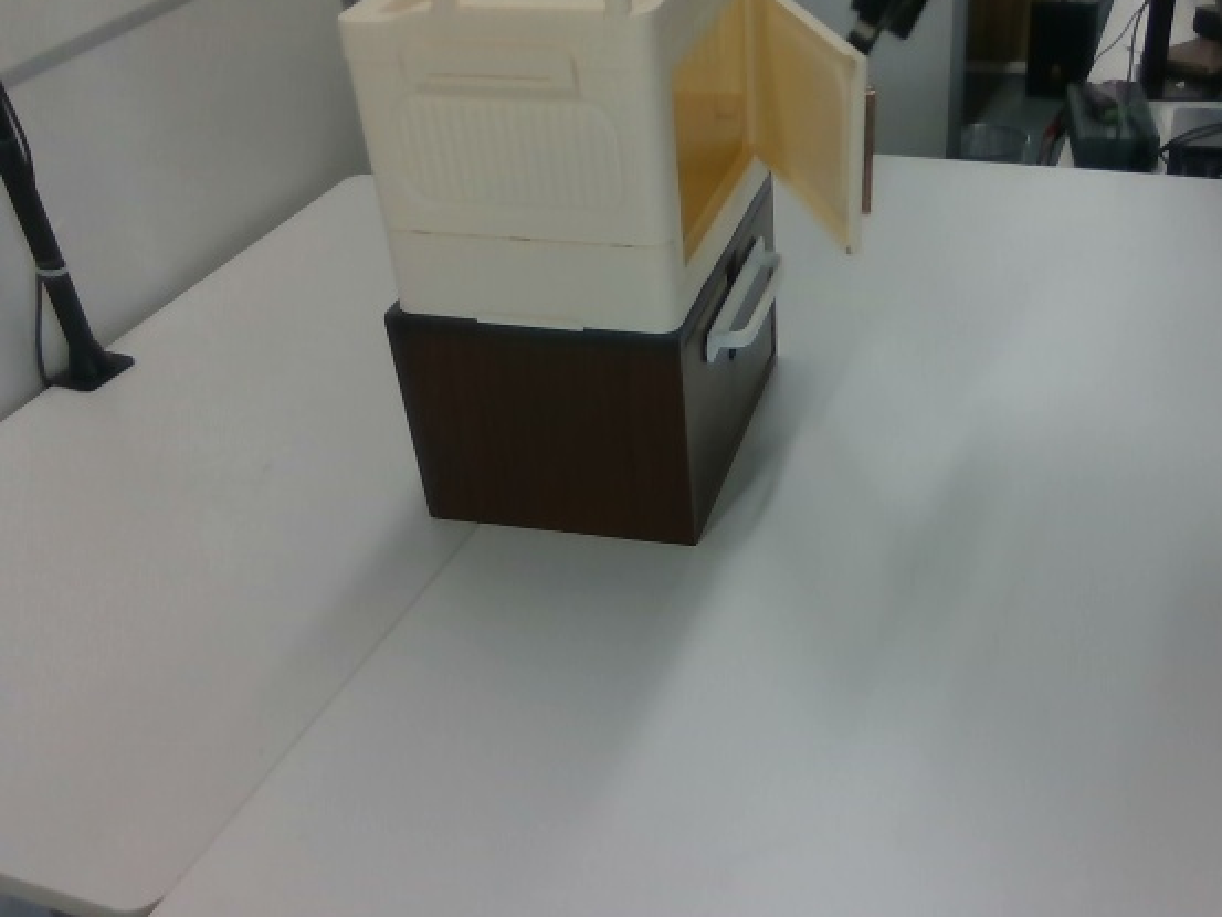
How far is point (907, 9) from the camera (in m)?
1.137
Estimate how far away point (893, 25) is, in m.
1.149
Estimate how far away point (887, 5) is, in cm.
102.4
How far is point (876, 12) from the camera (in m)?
1.032
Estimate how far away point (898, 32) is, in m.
1.150
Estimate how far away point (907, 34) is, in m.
1.147
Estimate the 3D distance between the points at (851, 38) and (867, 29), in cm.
1.4
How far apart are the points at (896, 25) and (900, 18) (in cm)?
0.7
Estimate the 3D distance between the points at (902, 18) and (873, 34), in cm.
9.4
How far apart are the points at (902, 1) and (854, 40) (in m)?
0.047
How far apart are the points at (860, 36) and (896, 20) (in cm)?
10.1
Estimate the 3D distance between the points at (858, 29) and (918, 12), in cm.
10.1
